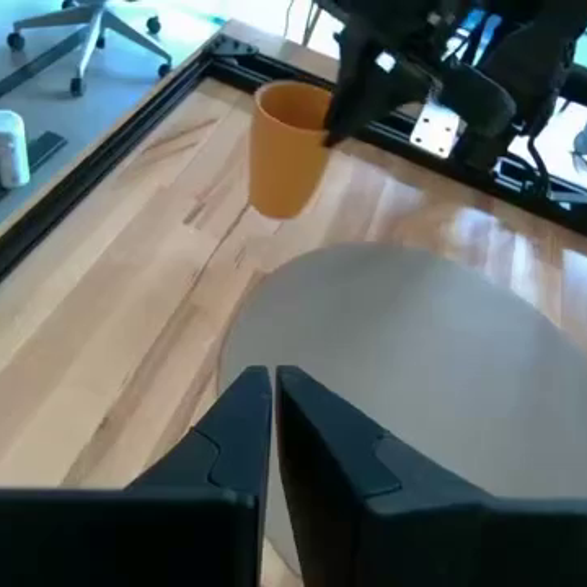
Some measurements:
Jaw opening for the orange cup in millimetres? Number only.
67
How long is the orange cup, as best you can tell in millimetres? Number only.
117
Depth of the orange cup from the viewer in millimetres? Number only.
417
